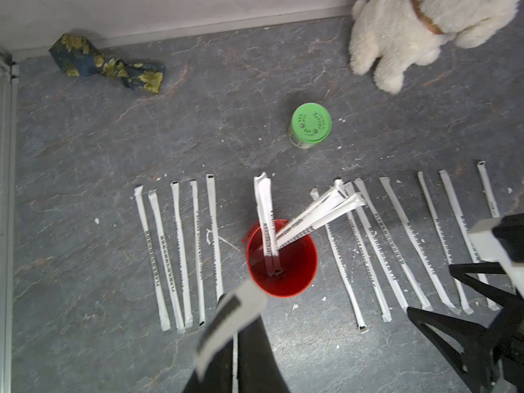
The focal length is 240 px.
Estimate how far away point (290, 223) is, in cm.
32.4
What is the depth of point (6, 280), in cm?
44.0
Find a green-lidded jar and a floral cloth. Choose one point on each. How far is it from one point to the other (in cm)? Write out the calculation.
Green-lidded jar: at (312, 123), depth ≈ 41.9 cm
Floral cloth: at (79, 59), depth ≈ 45.1 cm
Gap across the image ≈ 44.0 cm
Depth gap = 45.1 - 41.9 = 3.2 cm
Total distance = √(gap across the image² + depth gap²) = √(44.0² + 3.2²) = 44.1 cm
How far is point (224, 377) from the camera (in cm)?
6.1
